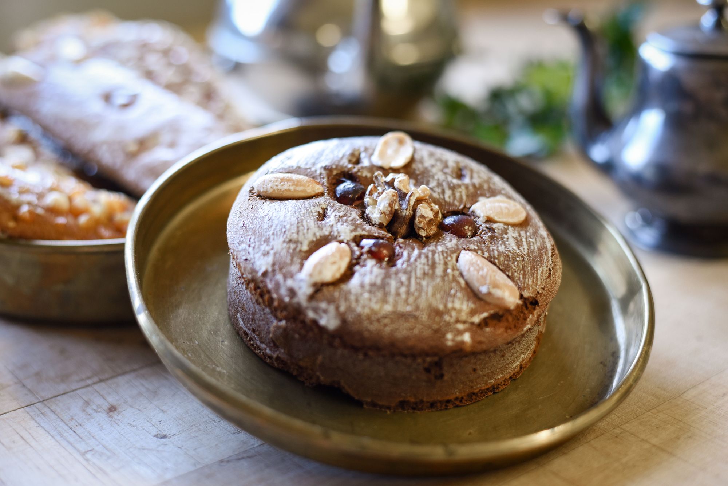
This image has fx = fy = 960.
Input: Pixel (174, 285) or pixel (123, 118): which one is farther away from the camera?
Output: pixel (123, 118)
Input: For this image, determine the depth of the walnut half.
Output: 371 mm
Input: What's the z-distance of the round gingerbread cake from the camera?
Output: 346 mm
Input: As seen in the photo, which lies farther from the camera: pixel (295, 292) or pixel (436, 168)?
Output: pixel (436, 168)
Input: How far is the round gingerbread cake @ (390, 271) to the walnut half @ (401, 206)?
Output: 35 mm
